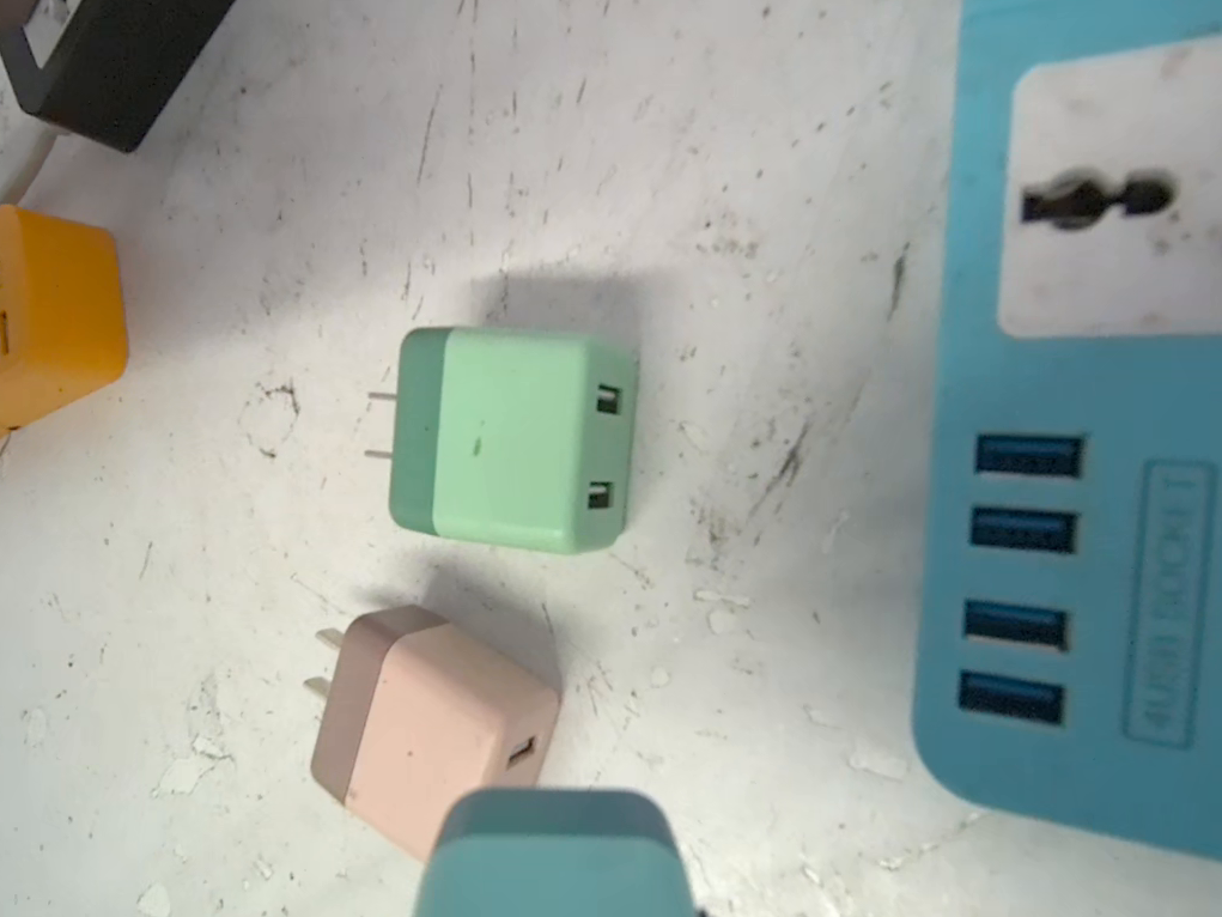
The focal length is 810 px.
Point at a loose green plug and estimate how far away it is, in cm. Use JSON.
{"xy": [509, 455], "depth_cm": 15.9}
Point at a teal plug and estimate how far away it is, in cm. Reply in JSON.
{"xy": [553, 888], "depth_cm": 7.3}
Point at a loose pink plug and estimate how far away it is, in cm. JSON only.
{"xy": [429, 727], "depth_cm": 16.9}
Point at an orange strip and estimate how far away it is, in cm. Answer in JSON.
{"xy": [20, 338], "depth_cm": 24.5}
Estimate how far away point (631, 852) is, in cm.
7.8
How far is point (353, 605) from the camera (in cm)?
21.7
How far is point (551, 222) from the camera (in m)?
0.184
